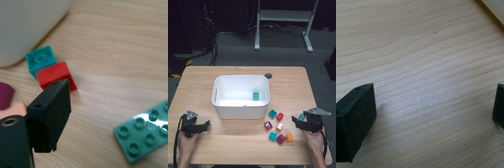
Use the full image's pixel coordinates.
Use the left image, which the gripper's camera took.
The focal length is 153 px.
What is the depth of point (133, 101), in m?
0.16
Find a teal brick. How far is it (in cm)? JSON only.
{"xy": [40, 59], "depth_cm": 18.4}
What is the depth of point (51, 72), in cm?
15.2
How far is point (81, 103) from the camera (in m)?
0.17
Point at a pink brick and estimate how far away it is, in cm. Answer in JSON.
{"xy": [16, 110], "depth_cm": 12.7}
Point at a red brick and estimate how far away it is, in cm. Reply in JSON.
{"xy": [54, 75], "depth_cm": 15.0}
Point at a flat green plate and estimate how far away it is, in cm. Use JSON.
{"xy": [148, 129], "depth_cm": 13.2}
